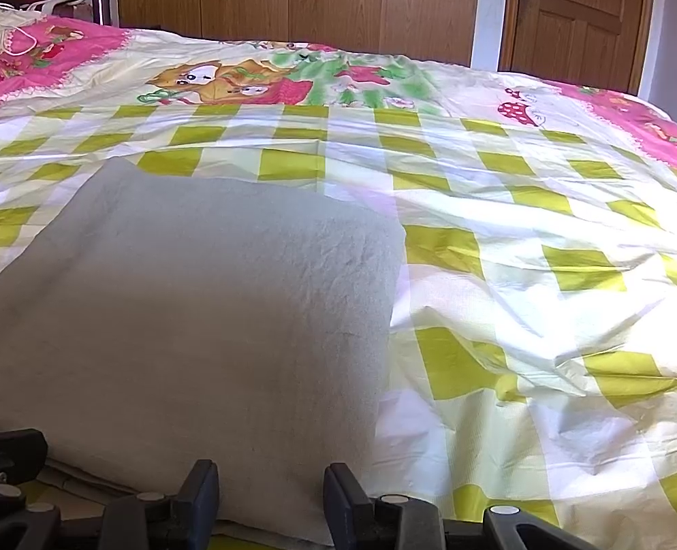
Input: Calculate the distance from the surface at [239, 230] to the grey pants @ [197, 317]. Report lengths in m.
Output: roughly 0.074 m
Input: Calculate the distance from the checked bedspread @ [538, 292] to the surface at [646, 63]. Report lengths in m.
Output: roughly 3.241 m
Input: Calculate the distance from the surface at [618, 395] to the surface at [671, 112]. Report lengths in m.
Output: roughly 3.053 m
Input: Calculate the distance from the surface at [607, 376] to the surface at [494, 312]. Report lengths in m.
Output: roughly 0.081 m
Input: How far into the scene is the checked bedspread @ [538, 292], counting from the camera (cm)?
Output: roughly 32.3 cm
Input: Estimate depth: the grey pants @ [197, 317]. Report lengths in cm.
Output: roughly 22.9 cm
